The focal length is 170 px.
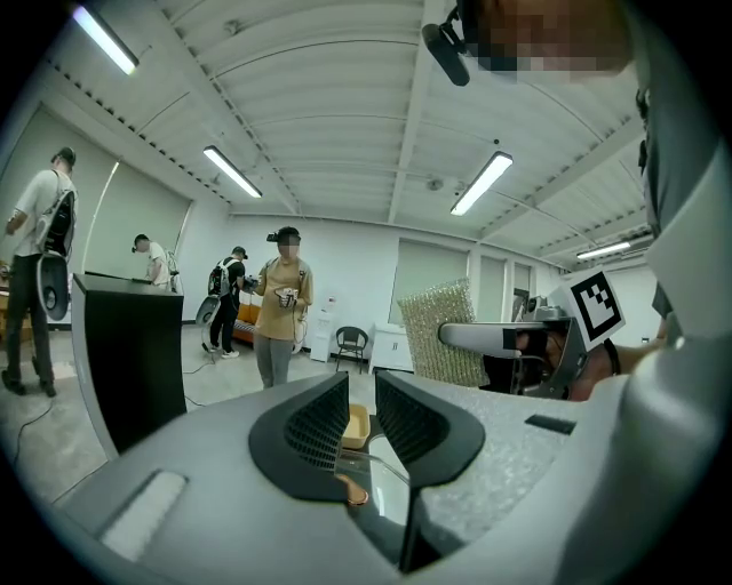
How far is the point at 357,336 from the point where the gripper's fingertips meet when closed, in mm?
3142

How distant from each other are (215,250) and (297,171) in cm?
286.7

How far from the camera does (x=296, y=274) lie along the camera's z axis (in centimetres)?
140.9

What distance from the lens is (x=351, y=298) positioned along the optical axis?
335.3 centimetres

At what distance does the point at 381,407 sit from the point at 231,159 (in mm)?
3330

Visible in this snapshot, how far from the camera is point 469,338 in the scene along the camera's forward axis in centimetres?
14.8

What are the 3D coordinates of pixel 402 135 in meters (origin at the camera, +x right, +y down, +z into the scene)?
(0.426, -1.651, 1.485)

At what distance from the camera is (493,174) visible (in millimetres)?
1316

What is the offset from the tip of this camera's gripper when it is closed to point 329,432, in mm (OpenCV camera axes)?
(-27, 30, -29)

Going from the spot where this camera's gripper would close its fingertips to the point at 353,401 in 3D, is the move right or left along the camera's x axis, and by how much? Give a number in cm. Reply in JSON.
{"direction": "left", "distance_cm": 11.3}

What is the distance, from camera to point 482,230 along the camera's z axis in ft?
10.218

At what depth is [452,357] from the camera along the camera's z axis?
17.1 cm

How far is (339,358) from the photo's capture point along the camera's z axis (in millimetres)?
2895

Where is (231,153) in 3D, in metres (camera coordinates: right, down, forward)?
(-1.871, -1.912, 1.721)

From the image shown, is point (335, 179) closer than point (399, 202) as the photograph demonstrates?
Yes

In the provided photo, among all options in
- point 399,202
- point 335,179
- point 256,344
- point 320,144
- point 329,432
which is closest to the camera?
point 329,432

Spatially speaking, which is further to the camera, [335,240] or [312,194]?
[335,240]

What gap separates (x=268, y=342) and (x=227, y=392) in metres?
0.878

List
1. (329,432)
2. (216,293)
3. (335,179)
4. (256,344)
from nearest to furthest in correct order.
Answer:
(329,432) → (256,344) → (216,293) → (335,179)

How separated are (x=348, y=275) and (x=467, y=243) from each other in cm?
270.4

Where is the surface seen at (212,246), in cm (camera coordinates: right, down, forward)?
(-354.9, -96.8, 324.4)

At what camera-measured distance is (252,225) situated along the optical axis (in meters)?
3.544

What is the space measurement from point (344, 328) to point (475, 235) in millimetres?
3285

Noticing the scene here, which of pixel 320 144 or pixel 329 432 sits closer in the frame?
pixel 329 432

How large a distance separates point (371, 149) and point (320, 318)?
8.872ft

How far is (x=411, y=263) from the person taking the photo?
3454mm

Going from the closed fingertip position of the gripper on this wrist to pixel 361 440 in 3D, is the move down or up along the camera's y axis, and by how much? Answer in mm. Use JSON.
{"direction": "down", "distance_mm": 358}
